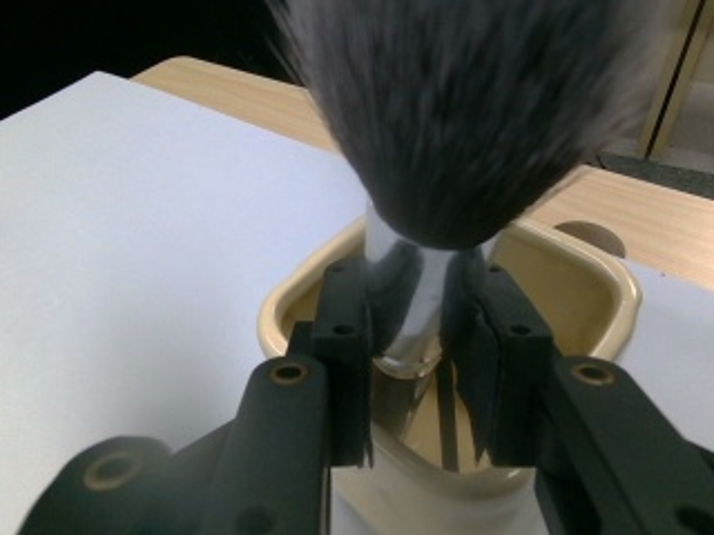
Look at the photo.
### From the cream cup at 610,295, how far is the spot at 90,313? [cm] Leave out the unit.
28.4

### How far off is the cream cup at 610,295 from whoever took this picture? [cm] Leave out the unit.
12.6

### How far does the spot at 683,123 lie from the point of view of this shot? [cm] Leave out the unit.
121.7

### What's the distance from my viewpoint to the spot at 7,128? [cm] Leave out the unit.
48.5

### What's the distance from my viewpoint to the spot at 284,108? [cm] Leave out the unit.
47.8

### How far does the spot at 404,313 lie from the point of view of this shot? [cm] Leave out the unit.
8.6

